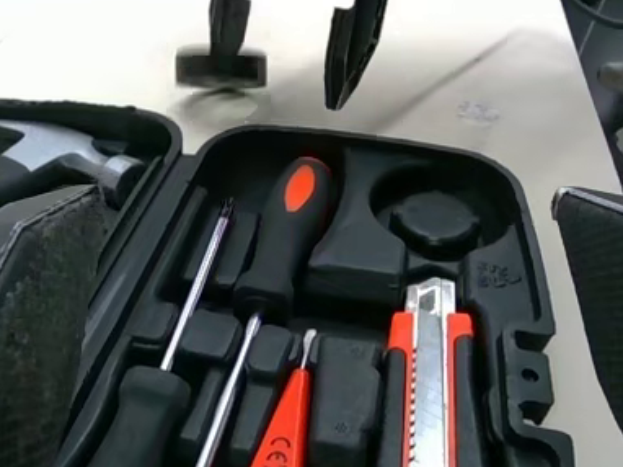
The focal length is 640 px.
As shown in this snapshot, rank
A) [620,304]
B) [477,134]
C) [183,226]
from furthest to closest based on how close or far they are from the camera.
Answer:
[477,134], [183,226], [620,304]

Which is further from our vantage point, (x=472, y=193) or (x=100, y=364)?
(x=472, y=193)

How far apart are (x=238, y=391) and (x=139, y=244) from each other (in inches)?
2.63

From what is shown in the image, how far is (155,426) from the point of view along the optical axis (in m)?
0.18

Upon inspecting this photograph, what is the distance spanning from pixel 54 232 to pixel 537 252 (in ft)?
0.63

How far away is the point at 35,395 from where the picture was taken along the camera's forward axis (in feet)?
0.23

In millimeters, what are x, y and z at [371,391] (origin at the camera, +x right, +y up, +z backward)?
(18, -48, -195)

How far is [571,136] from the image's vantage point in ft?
1.19

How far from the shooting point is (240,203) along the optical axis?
285 mm

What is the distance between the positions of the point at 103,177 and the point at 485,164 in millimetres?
159

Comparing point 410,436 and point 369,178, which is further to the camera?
point 369,178

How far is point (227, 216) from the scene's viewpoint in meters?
0.26

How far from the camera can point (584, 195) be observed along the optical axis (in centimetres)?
9.4

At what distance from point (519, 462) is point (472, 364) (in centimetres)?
3.8

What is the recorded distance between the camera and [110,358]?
202mm

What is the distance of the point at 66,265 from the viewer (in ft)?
0.27

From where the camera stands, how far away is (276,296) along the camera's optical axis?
0.738 ft

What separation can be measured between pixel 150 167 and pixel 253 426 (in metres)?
0.12

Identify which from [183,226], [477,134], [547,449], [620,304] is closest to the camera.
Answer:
[620,304]

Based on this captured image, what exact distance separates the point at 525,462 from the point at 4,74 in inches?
15.03

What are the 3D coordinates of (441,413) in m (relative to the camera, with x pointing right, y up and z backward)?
(0.039, -0.054, -0.193)

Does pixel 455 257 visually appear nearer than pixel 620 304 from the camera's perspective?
No

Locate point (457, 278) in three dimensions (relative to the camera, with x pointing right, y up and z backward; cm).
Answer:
(5.4, -1.7, -24.4)
